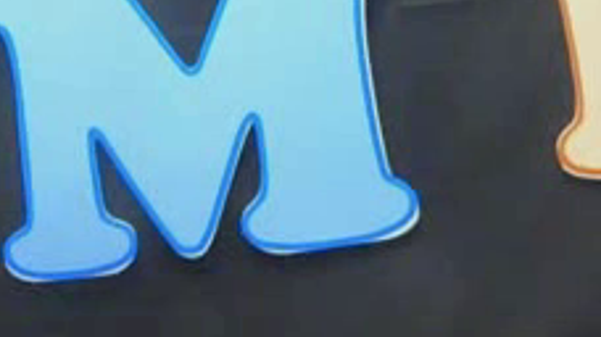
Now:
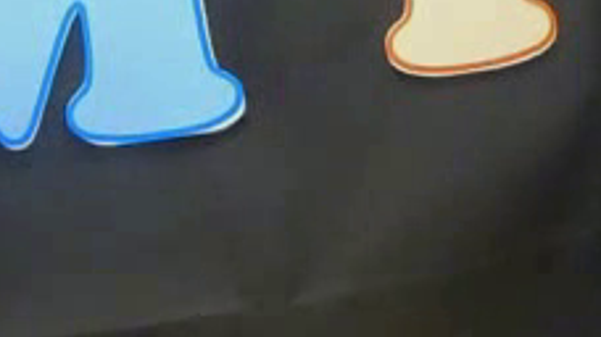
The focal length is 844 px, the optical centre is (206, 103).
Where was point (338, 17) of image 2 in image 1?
[510, 121]
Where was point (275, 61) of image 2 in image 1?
[448, 168]
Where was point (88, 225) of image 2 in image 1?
[261, 329]
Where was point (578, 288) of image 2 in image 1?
out of view
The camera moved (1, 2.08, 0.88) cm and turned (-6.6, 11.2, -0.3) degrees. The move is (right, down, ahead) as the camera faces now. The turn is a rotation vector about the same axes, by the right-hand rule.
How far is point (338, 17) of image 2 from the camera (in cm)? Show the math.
Match in image 1: (510, 121)
Lens distortion: too large to triangulate
Depth: about 75.0 cm
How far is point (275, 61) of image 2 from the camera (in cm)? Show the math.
Match in image 1: (448, 168)
Lens distortion: too large to triangulate
Depth: about 73.8 cm
